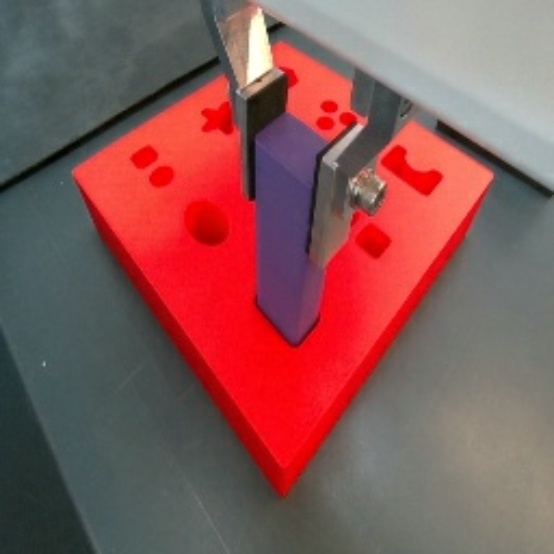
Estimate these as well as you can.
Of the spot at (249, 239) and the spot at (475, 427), the spot at (249, 239) is higher.
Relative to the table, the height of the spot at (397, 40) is seven inches.
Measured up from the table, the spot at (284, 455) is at two inches.
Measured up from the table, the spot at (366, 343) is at two inches.
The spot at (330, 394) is two inches above the table.
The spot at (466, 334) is zero inches above the table.
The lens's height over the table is eight inches.
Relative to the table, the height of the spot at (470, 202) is two inches.
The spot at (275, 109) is five inches above the table.
